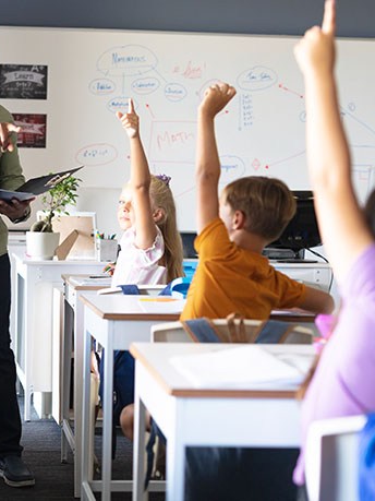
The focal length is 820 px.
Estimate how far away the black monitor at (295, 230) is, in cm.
419.5
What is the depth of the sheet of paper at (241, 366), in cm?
149.4
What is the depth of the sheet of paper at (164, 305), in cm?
251.0
